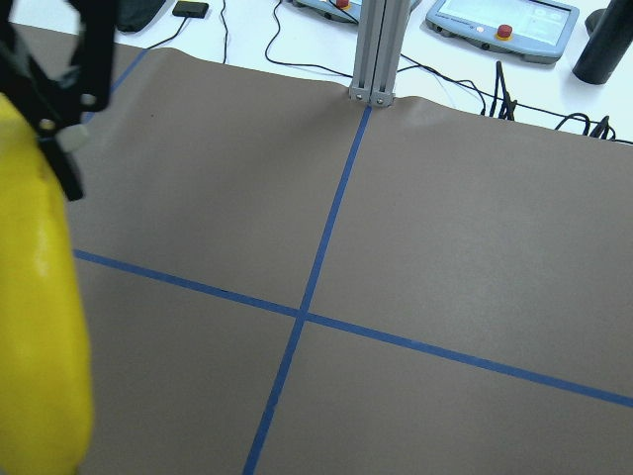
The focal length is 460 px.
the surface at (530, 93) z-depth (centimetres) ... 90
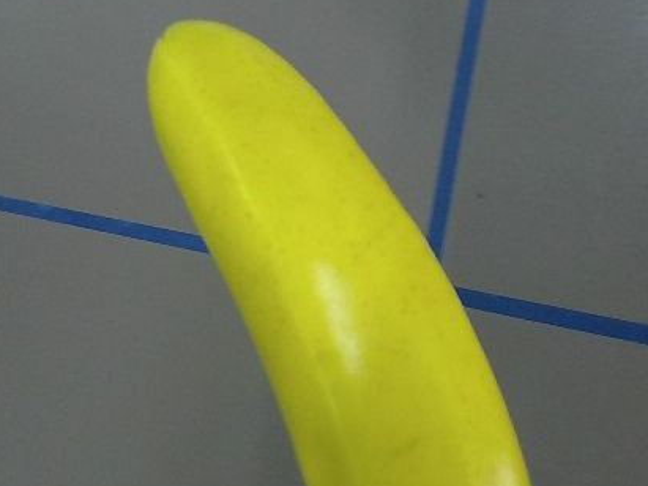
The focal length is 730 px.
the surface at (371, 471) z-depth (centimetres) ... 13
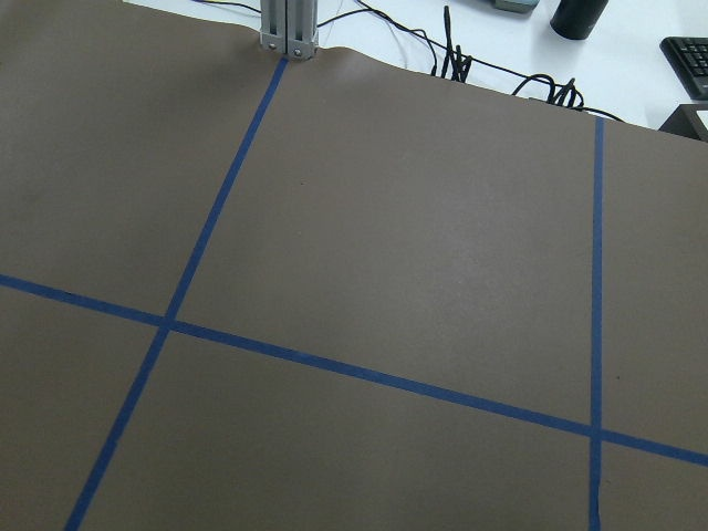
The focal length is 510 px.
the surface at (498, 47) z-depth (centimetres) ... 85
